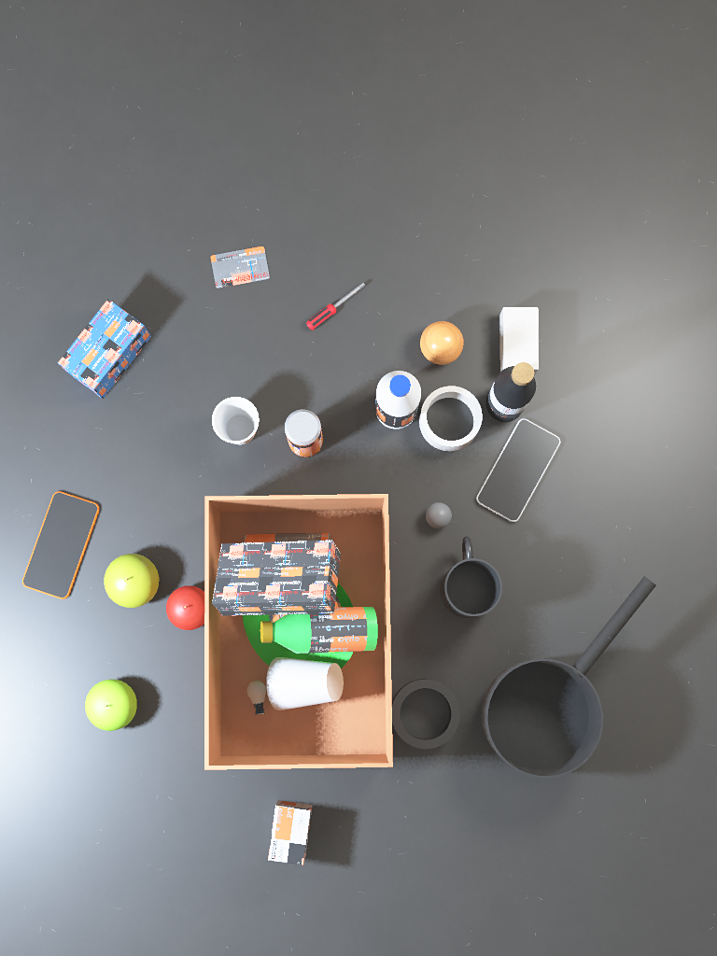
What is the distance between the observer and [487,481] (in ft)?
6.796

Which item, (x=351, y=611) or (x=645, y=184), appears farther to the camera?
(x=645, y=184)

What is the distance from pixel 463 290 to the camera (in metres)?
2.119

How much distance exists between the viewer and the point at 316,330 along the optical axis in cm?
211.0

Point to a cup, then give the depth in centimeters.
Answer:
(235,420), 208.7 centimeters

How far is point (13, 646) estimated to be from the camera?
6.711 ft

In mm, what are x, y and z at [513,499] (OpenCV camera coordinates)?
(238, 34, 2068)

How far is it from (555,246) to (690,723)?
2.520 feet

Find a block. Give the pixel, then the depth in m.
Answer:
(519,337), 2.059 m

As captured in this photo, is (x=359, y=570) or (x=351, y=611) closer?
(x=351, y=611)

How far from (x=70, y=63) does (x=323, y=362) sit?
2.100ft

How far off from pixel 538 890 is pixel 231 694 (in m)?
0.542

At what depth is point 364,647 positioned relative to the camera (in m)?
1.893

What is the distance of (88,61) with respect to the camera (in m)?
2.166

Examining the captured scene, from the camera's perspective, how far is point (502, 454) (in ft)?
6.814

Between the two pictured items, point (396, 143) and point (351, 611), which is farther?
point (396, 143)

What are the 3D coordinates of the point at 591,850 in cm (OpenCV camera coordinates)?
(34.8, 55.6, 200.9)

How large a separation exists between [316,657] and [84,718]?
0.364m

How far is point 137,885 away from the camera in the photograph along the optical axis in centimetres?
200.1
